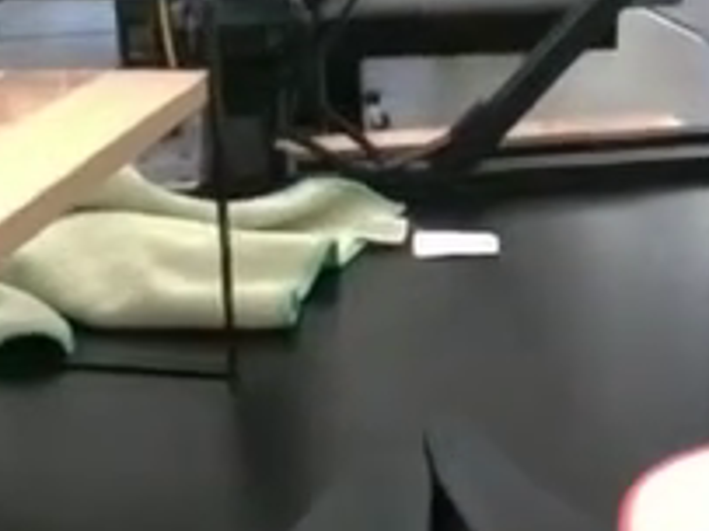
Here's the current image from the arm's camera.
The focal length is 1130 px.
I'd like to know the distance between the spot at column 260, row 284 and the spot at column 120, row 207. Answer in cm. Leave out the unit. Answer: 12.1
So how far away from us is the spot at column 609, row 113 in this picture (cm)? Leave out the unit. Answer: 91.1
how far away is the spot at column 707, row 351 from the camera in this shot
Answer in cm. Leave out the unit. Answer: 55.0
